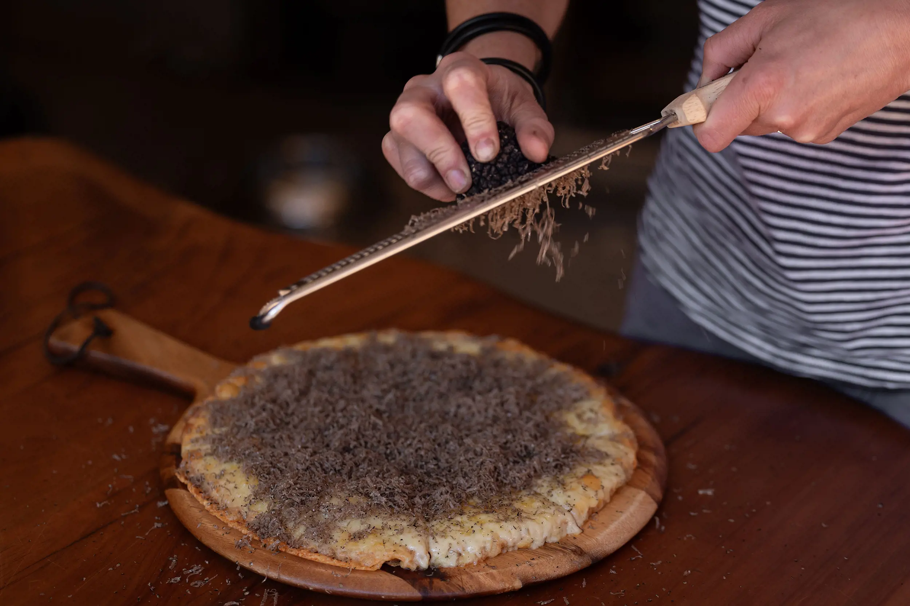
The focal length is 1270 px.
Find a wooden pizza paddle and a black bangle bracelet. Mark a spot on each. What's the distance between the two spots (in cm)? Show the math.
Wooden pizza paddle: at (385, 582), depth ≈ 66.1 cm
Black bangle bracelet: at (499, 26), depth ≈ 78.4 cm
Difference in the image plane ≈ 32.4 cm
Depth difference = 78.4 - 66.1 = 12.3 cm
Distance = √(difference in the image plane² + depth difference²) = √(32.4² + 12.3²) = 34.7 cm
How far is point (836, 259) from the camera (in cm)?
82.1
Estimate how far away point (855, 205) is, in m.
0.806
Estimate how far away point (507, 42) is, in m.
0.782
